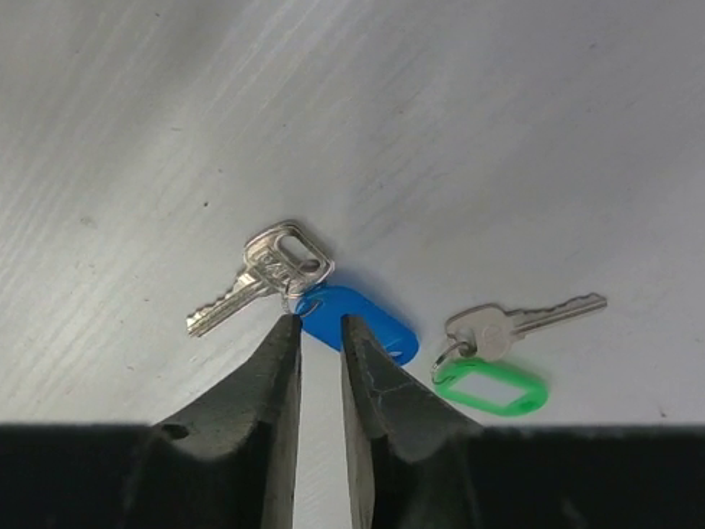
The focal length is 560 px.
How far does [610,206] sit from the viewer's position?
16.2cm

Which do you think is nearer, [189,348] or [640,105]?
[640,105]

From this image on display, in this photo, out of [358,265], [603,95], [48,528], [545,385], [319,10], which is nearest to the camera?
[48,528]

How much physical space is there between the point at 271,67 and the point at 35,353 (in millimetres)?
119

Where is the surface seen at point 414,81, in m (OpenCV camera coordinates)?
(0.014, -0.043, 0.131)

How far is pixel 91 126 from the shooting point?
0.128m

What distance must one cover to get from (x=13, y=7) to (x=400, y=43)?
0.081 meters

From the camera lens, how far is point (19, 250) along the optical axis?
147 millimetres

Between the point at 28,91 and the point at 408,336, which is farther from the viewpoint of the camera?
the point at 408,336

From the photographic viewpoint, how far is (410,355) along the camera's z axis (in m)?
0.189

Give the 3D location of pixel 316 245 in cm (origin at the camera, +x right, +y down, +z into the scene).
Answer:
(-1.0, -0.5, 15.8)

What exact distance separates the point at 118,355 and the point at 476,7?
14.3cm

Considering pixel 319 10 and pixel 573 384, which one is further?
pixel 573 384

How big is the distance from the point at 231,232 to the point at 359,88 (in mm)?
52

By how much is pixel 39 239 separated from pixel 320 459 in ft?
0.453

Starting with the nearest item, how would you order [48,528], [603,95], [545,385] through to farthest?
[48,528] < [603,95] < [545,385]

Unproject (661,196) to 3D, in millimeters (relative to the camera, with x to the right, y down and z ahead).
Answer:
(87, -19, 162)

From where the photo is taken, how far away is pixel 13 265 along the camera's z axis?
150 mm

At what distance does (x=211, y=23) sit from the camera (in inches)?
4.62

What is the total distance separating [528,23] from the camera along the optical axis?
12.6 cm

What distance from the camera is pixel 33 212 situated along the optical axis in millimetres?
141

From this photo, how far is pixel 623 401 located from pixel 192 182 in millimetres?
185

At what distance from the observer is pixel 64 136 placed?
0.422 ft
